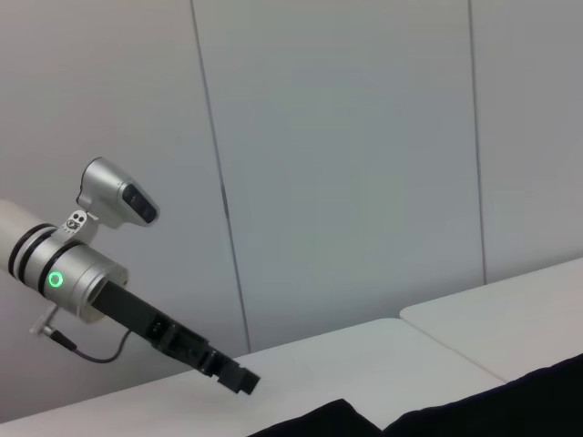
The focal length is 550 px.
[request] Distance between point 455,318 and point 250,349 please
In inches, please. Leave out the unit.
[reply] 11.7
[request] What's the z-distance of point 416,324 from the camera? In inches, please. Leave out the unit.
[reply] 30.4
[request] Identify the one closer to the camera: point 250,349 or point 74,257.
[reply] point 74,257
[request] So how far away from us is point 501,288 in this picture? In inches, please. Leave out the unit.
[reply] 33.9
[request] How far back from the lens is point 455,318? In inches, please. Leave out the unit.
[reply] 30.5
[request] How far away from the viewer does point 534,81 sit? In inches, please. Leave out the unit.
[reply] 33.8
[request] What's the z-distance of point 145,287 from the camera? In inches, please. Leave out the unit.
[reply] 30.0
